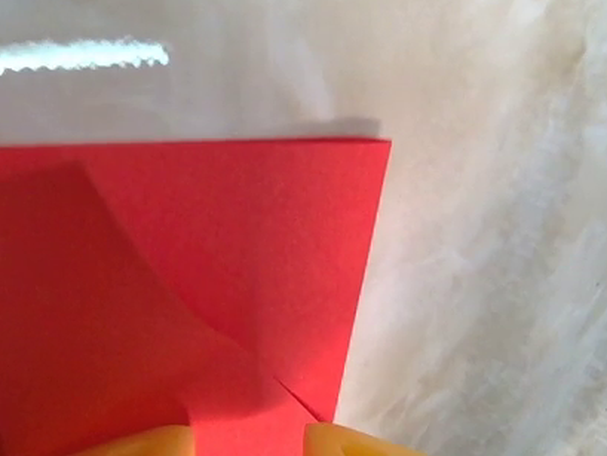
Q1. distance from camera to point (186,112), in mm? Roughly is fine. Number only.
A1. 72

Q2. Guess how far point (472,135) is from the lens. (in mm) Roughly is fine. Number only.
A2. 123

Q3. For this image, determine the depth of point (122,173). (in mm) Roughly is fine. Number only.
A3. 68

